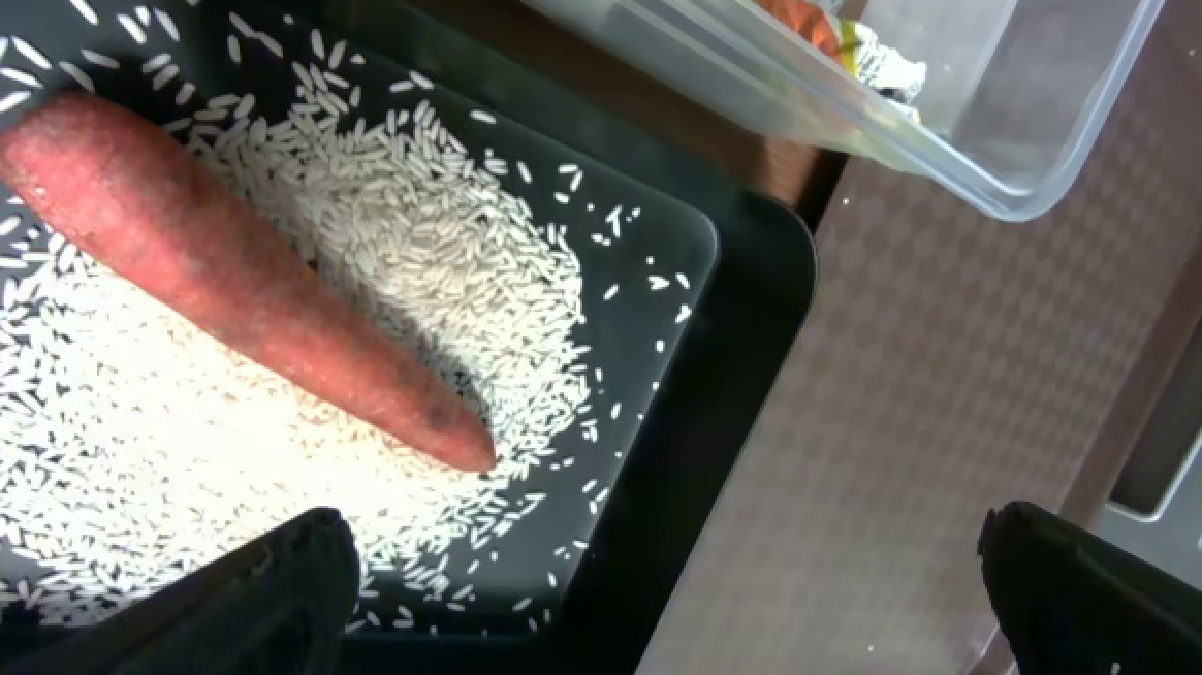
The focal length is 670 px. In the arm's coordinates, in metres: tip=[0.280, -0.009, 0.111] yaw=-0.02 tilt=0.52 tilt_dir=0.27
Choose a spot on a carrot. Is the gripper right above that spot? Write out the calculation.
Carrot: at (96, 168)
Where the gripper would land: (463, 310)
Offset right in the image ≈ -0.071 m
Offset up in the image ≈ 0.047 m
Image right, in the arm's axes = (cos(yaw), sin(yaw)) = (cos(-0.02), sin(-0.02)) = (1.000, -0.020)
Image up, in the arm's axes = (-sin(yaw), cos(yaw)) = (0.020, 1.000)
Move = offset right * image right + offset up * image up = -0.071 * (1.000, -0.020) + 0.047 * (0.020, 1.000) = (-0.070, 0.048) m
Goal = tip + move = (0.280, -0.009) + (-0.070, 0.048) = (0.210, 0.039) m
Distance to move = sqrt((-0.070)^2 + 0.048^2) = 0.085 m
Lined up (within 0.02 m)? 0.085 >= 0.02, so no
